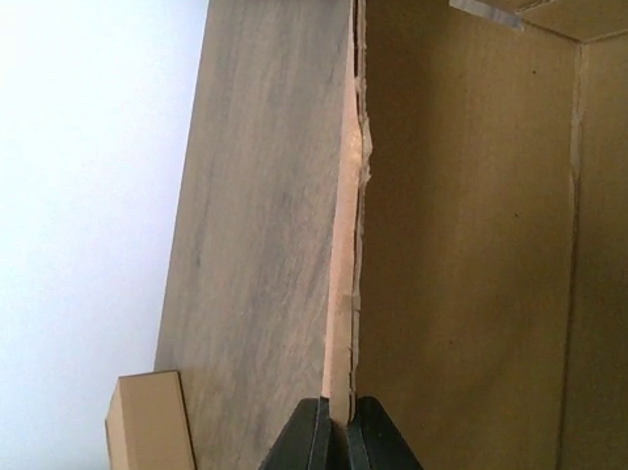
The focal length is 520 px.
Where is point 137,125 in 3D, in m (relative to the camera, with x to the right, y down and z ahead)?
(-0.185, -0.115, 0.546)

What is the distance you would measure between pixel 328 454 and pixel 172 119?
53.4cm

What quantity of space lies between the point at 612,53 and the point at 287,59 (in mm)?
238

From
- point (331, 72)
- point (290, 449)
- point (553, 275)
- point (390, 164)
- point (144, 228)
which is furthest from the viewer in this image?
point (144, 228)

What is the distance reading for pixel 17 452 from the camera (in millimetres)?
650

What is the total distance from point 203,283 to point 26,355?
0.870ft

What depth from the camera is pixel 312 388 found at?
31.2cm

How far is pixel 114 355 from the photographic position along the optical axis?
0.651 meters

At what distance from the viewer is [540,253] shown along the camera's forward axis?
15.7cm

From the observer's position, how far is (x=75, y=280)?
587 millimetres

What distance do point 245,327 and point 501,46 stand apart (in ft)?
1.012

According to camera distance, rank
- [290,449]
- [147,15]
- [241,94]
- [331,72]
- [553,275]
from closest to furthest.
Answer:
[290,449] < [553,275] < [331,72] < [241,94] < [147,15]

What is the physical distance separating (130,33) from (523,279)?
0.476m

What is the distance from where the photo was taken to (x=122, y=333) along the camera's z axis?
642mm

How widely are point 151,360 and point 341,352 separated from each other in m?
0.655

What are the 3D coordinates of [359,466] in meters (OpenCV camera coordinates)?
(0.006, 0.031, 0.068)

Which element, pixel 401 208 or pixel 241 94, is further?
pixel 241 94

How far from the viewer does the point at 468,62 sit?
0.462 feet

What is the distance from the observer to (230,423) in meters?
0.429

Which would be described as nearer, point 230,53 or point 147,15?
point 230,53

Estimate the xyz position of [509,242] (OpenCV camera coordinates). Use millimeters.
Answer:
(59, 2, 152)

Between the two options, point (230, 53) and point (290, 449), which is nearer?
point (290, 449)

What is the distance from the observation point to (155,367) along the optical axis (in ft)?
2.143
